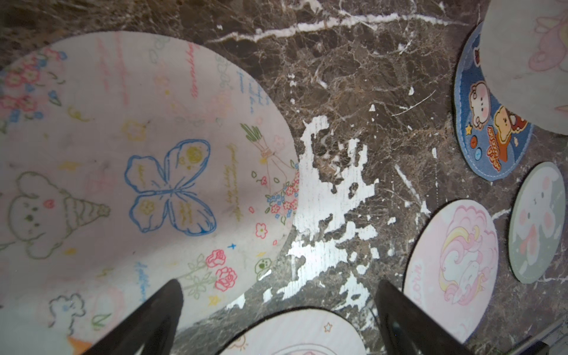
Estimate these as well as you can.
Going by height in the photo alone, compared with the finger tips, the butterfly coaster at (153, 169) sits higher.
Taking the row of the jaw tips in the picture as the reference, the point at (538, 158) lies above it.
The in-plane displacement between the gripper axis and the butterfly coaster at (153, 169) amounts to 8 centimeters to the left and 4 centimeters up.
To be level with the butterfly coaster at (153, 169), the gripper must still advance 5 centimeters.
